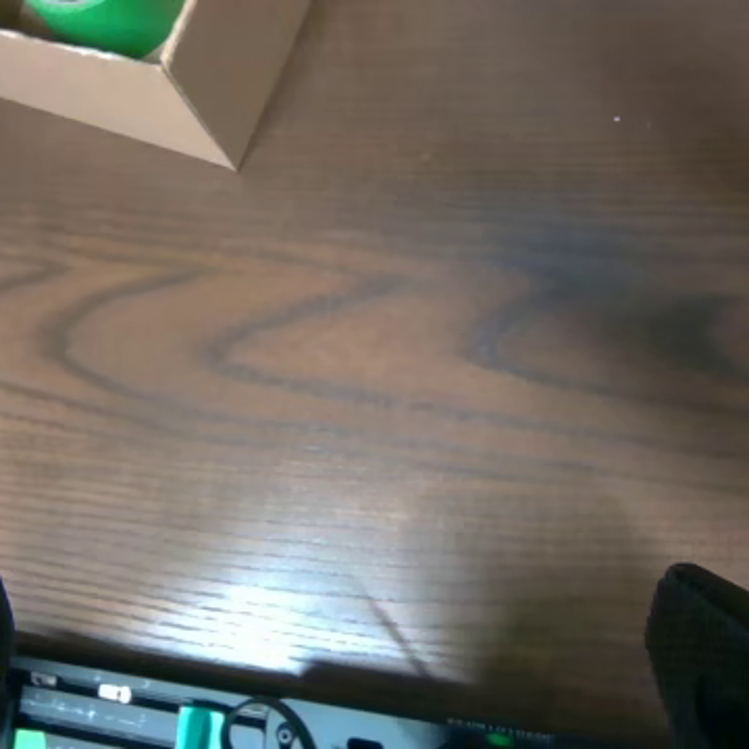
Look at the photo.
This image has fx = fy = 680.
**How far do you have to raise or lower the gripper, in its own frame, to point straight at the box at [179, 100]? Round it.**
2 inches up.

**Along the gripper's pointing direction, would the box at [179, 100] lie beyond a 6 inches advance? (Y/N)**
Y.

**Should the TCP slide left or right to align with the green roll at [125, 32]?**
Left.

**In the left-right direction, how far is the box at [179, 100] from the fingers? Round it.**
3 inches left.

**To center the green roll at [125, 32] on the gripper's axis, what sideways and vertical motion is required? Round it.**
4 inches left / 3 inches up.

